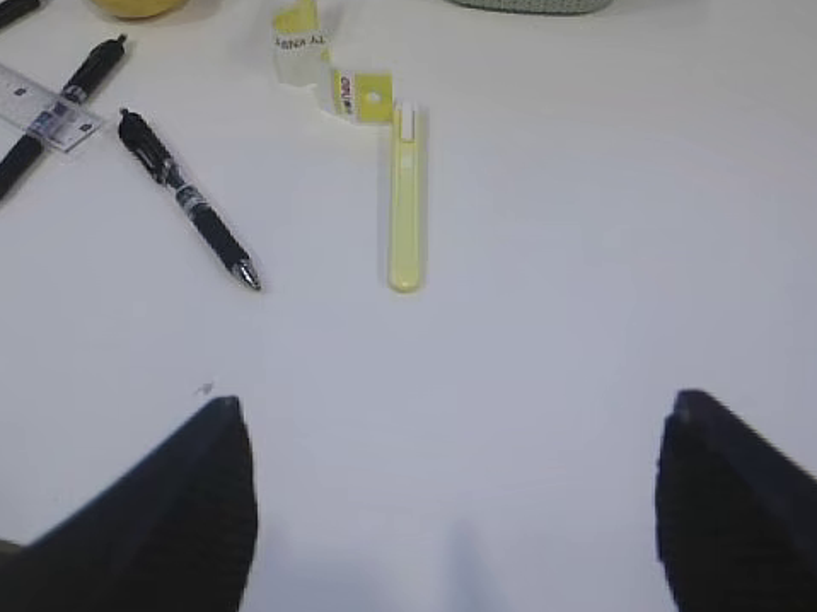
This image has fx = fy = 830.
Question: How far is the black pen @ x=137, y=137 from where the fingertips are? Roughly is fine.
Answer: Approx. 38 centimetres.

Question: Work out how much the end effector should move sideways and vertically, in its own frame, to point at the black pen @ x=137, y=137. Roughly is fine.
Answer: Left 16 centimetres, then down 6 centimetres.

